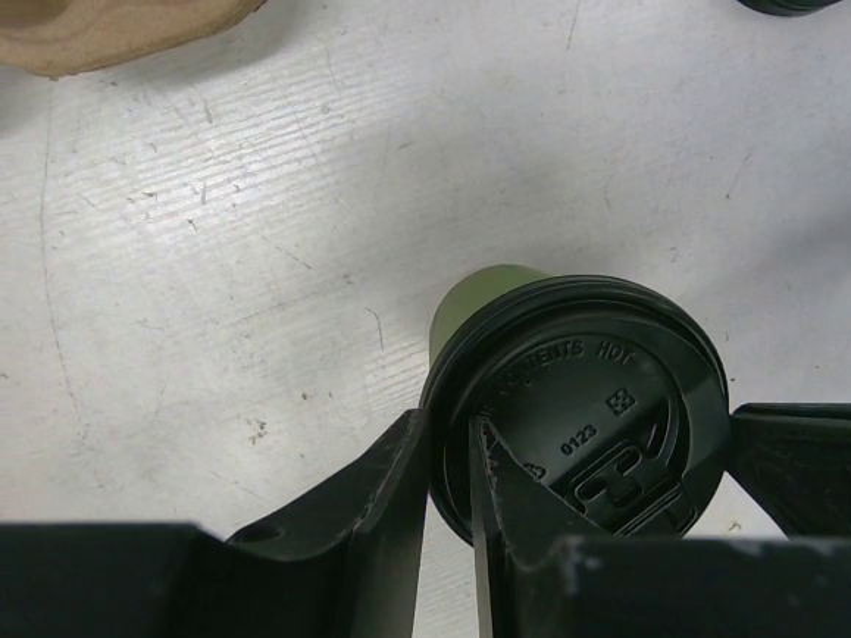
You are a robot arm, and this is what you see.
Work out how far the black lid located at column 595, row 378 is from the camera's viewpoint. Measure in centimeters. Answer in a sentence.

The black lid located at column 595, row 378 appears at a camera distance of 15.2 cm.

The black lid located at column 595, row 378 is on the left or the right of the end effector? Answer in a sentence.

For alignment with the black lid located at column 595, row 378, the direction of travel is right.

